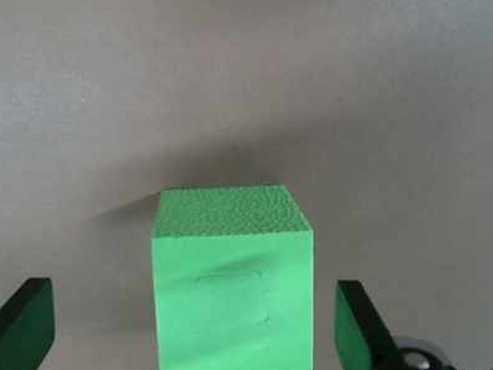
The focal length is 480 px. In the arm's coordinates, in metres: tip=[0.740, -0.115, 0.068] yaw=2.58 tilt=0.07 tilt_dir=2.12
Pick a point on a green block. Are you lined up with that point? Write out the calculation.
Green block: at (232, 300)
Where the gripper would land: (193, 288)
Offset right in the image ≈ 0.015 m
Offset up in the image ≈ -0.005 m
Image right, in the arm's axes = (cos(yaw), sin(yaw)) = (cos(2.58), sin(2.58)) = (-0.846, 0.533)
Image up, in the arm's axes = (-sin(yaw), cos(yaw)) = (-0.533, -0.846)
Move = offset right × image right + offset up × image up = 0.015 × (-0.846, 0.533) + (-0.005) × (-0.533, -0.846) = (-0.010, 0.012) m
New position = tip + move = (0.740, -0.115) + (-0.010, 0.012) = (0.730, -0.103) m
Distance to move = √((-0.010)² + 0.012²) = 0.016 m
Lined up (within 0.02 m)? 0.016 < 0.02, so yes
